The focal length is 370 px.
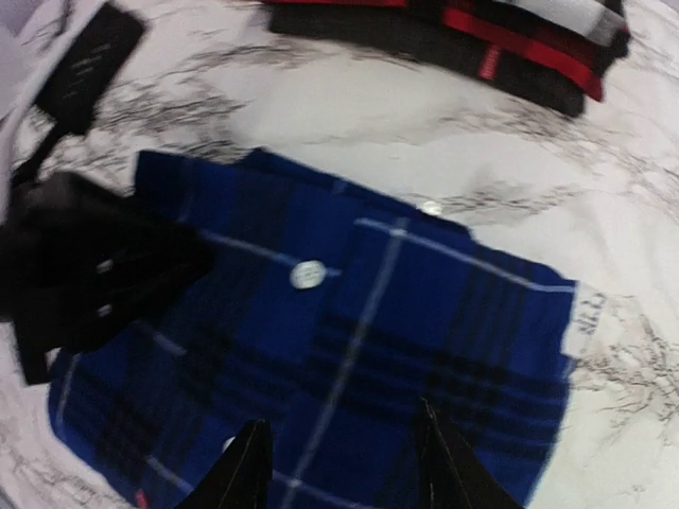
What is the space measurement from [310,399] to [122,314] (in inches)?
3.60

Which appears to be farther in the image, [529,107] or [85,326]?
[529,107]

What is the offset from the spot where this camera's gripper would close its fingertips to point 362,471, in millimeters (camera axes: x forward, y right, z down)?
(51, 13, 47)

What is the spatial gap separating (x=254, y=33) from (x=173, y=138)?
10.7cm

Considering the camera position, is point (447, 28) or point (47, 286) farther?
point (447, 28)

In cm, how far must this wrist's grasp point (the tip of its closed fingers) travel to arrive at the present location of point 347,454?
6.7

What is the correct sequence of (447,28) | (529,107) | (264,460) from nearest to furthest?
(264,460)
(447,28)
(529,107)

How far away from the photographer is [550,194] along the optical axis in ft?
0.63

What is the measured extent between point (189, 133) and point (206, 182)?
7.9cm

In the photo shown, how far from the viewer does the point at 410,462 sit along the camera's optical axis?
143 mm

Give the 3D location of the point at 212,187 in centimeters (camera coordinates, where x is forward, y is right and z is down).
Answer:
(18.8, -6.4, -3.5)

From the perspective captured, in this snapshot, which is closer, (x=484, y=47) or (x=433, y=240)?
(x=433, y=240)

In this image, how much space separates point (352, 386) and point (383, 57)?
209mm

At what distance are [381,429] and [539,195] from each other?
0.520 ft

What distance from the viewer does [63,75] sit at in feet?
0.31

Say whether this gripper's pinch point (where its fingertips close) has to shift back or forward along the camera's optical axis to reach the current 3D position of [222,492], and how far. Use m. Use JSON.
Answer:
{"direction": "back", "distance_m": 0.036}

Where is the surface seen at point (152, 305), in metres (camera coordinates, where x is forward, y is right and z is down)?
(0.156, -0.084, 0.025)

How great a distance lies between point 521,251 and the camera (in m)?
0.19

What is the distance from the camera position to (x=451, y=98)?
8.42 inches

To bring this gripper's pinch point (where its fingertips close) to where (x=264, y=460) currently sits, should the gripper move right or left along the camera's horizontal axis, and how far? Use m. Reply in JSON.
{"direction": "left", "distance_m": 0.019}

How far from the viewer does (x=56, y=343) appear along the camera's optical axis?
10.9cm

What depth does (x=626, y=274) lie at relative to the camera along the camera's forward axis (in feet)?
0.57

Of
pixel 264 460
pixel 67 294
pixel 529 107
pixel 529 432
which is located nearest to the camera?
pixel 264 460

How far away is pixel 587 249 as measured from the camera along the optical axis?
0.18 m

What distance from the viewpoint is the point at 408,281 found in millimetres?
160

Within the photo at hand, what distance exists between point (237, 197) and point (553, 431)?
0.642 feet

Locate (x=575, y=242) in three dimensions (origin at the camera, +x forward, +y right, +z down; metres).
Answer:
(0.183, 0.145, -0.006)
